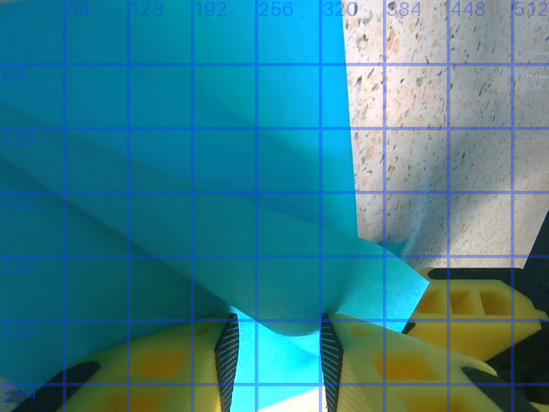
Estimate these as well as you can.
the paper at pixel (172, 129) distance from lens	6 cm
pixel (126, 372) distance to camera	6 cm
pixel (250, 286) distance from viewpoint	9 cm
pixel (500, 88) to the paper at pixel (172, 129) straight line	18 cm
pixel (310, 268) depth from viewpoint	11 cm
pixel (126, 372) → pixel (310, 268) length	6 cm
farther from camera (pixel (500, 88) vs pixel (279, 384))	pixel (500, 88)
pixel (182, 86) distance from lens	6 cm
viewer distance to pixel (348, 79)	9 cm
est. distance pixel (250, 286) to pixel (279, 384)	6 cm
